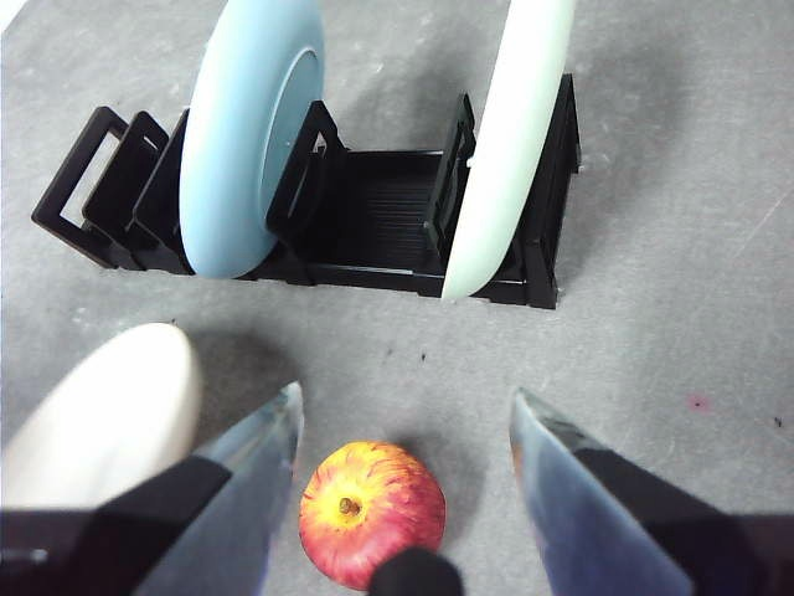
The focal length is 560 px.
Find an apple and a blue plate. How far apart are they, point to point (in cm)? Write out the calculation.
Apple: at (374, 503), depth: about 26.5 cm
Blue plate: at (261, 77), depth: about 28.8 cm
Offset in the image plane: about 21.8 cm
Depth offset = 28.8 - 26.5 = 2.3 cm
Total distance = sqrt(offset in the image plane^2 + depth offset^2) = sqrt(21.8^2 + 2.3^2) = 21.9 cm
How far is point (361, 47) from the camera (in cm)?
54.0
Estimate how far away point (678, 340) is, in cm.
31.8
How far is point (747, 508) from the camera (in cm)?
27.1
